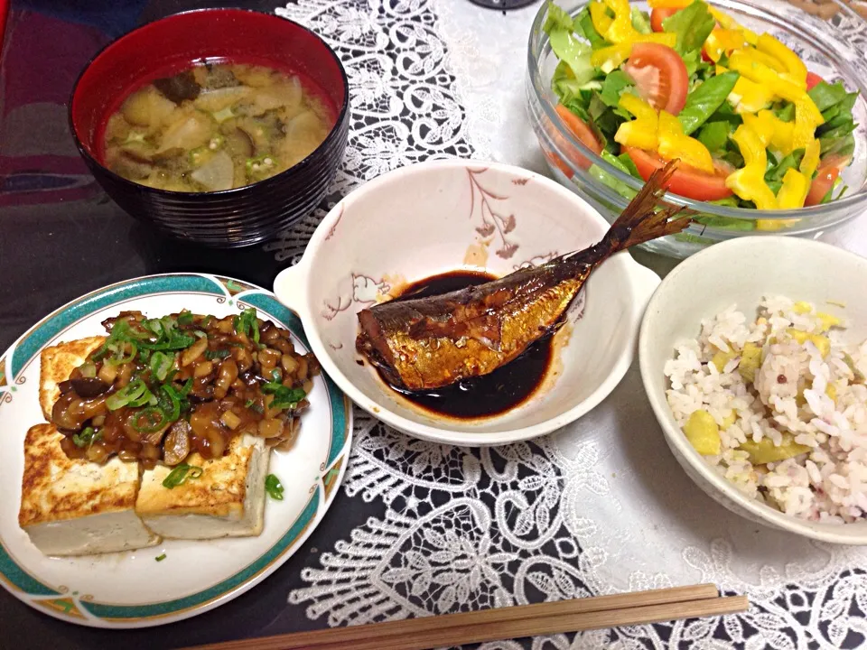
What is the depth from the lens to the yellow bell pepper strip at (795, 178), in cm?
32.3
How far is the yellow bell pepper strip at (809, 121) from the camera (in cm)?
33.8
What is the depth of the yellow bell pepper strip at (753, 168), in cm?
31.4
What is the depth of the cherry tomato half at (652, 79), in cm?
34.7
